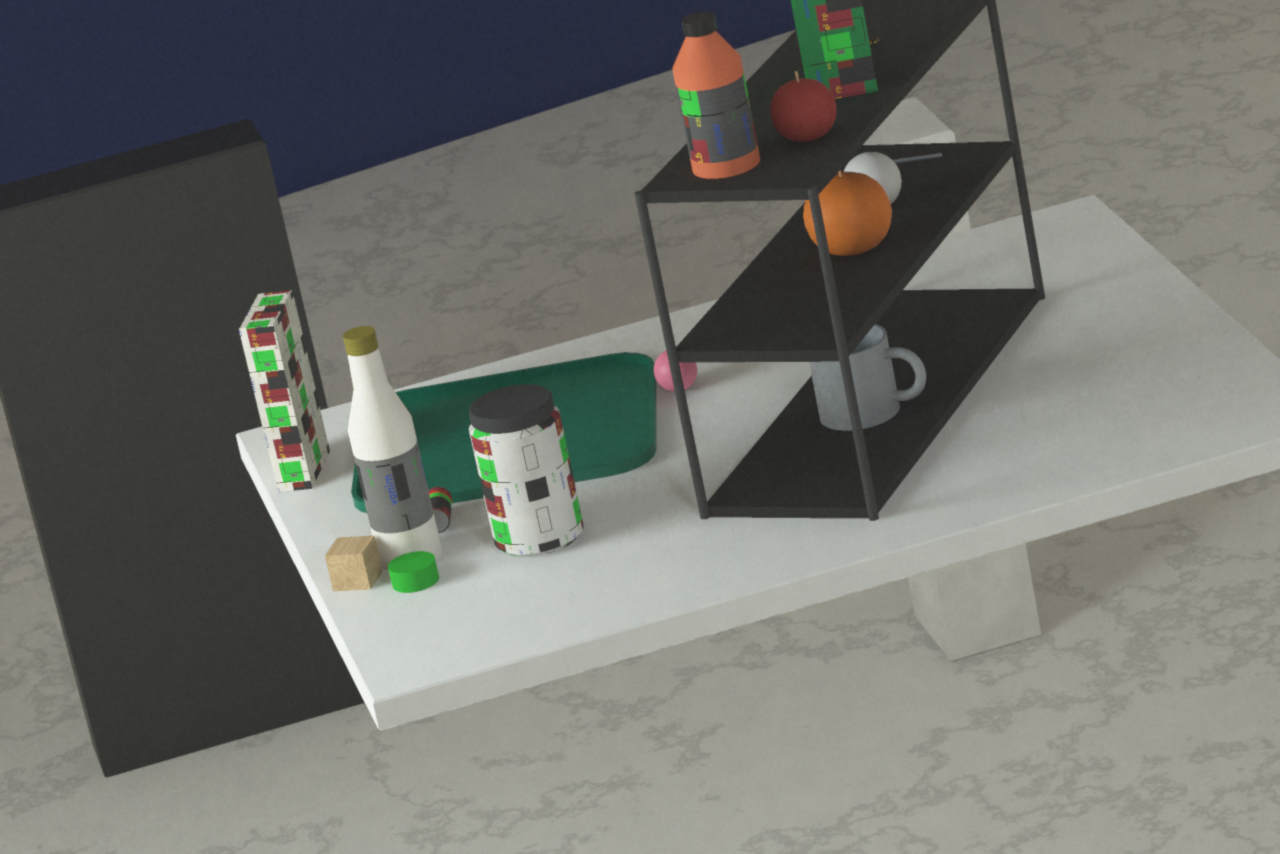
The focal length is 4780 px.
* **the cap at (413,572) observed depth (meters):** 4.38
* **range to the cube at (353,563) (meters):** 4.40
* **point-to-point distance the cap at (413,572)–the bottle at (714,101) (meters):** 0.52
* **which farther the spot at (66,625) or the mug at (867,383):** spot at (66,625)
* **the spot at (859,445) z distance from camera (meters):** 4.31
* **d(the cube at (353,563), the mug at (867,383)) (meters):** 0.51
* **greater camera distance (the spot at (162,228), the bottle at (714,101)):** spot at (162,228)
* **depth order the spot at (1094,437) vs the spot at (304,845) - farther:** spot at (304,845)
